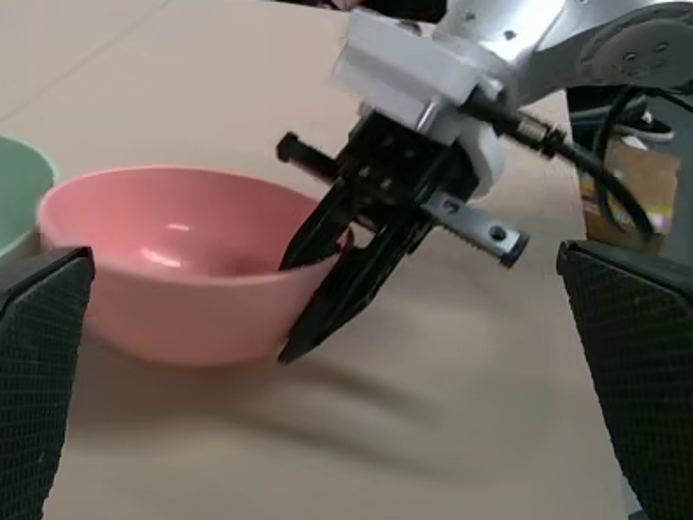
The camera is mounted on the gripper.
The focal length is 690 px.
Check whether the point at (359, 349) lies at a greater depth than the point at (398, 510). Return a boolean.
True

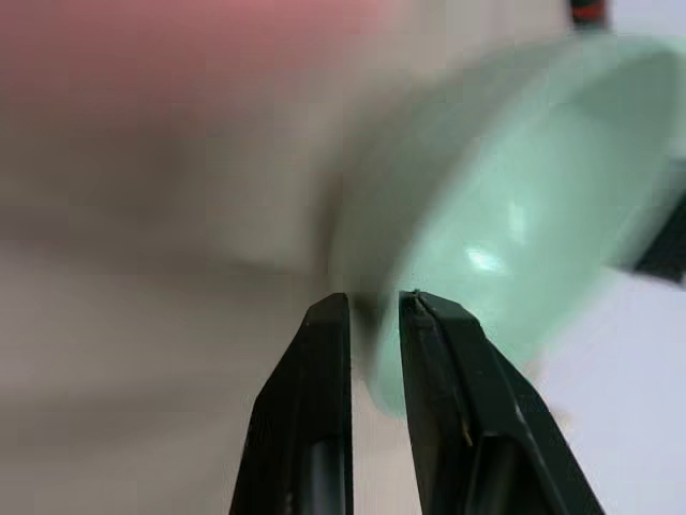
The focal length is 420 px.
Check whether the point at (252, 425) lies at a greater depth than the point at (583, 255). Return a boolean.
False

